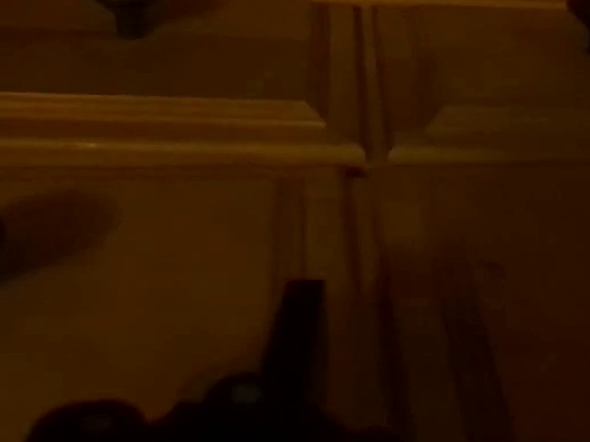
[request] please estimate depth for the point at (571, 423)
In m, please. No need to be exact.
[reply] 0.16 m
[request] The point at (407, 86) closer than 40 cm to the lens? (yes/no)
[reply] yes
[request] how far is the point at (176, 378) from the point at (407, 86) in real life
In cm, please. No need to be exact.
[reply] 16 cm
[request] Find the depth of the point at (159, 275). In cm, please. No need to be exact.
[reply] 20 cm
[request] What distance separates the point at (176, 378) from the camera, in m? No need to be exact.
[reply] 0.17 m
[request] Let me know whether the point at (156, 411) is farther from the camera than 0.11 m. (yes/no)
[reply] yes
